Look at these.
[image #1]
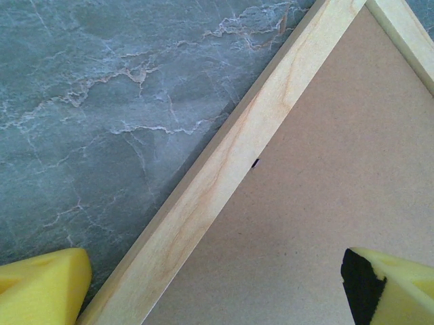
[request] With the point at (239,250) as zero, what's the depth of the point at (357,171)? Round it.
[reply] approx. 2 cm
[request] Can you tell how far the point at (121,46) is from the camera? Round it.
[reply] approx. 10 cm
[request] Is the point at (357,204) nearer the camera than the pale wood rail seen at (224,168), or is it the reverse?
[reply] the pale wood rail seen at (224,168)
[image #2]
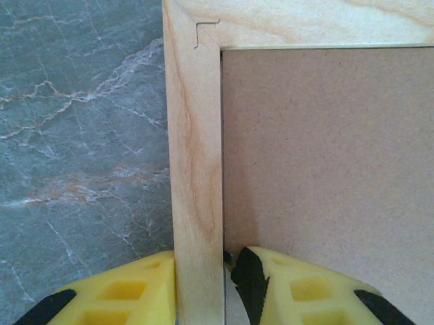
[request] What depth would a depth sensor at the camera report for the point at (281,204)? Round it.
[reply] approx. 9 cm
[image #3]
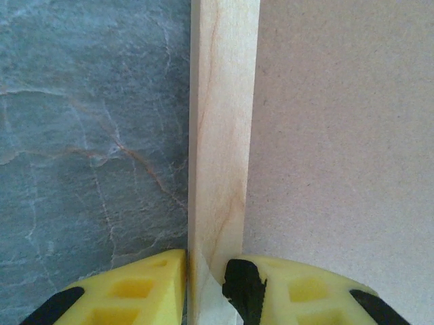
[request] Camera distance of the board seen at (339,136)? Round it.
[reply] approx. 10 cm
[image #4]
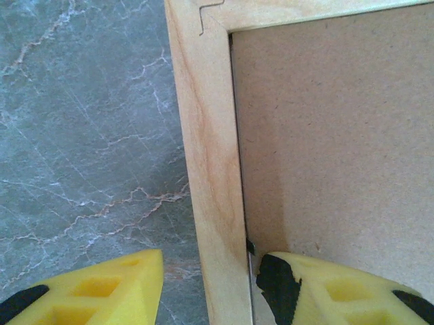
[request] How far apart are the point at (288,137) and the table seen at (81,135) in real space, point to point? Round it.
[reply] approx. 7 cm
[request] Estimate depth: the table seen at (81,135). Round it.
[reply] approx. 10 cm
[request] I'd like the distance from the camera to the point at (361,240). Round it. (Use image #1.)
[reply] approx. 14 cm
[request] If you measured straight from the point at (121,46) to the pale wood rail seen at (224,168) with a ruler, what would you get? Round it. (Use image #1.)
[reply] approx. 6 cm
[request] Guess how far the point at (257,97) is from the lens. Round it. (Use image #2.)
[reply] approx. 8 cm
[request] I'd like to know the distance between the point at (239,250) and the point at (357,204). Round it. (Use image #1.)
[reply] approx. 7 cm
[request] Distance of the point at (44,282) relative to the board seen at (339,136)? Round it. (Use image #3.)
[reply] approx. 11 cm
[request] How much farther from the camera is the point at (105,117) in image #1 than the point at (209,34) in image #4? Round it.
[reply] 2 cm
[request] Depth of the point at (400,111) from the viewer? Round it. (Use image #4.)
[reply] approx. 8 cm
